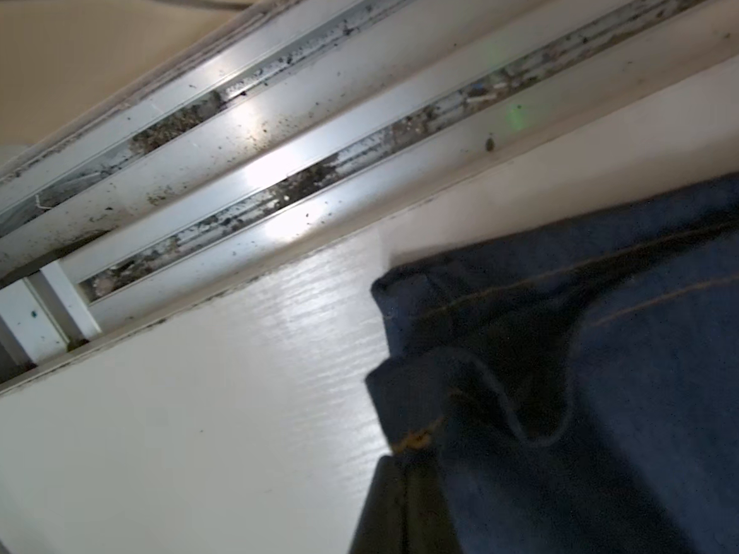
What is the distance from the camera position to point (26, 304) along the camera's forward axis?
0.183 m

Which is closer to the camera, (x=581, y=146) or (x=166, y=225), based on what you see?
(x=581, y=146)

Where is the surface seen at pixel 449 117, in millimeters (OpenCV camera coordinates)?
(26, -48, 130)

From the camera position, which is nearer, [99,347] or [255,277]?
[255,277]

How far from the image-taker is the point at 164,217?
15.9 centimetres

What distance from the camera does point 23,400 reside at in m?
0.175

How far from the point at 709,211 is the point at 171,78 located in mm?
189

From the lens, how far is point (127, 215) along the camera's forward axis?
19.1 centimetres

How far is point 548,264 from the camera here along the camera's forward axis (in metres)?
0.115

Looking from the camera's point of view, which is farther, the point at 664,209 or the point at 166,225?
the point at 166,225

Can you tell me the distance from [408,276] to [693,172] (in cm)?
8.0

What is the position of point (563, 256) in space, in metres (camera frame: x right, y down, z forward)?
(0.054, -0.006, 0.113)

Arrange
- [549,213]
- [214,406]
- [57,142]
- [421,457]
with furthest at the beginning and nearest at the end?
[57,142] > [214,406] > [549,213] > [421,457]

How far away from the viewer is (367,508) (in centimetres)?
7.9

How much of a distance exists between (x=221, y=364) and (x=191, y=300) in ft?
0.075

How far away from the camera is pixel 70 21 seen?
0.364 ft

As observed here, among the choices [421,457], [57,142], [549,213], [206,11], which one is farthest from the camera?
[57,142]

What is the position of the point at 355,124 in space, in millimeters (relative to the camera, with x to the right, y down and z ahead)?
(-4, -46, 134)

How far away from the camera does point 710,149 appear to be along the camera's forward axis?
9.9cm

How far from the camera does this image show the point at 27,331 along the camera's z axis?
18.7 centimetres

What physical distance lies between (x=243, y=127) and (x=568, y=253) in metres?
0.130

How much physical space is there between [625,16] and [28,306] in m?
0.235
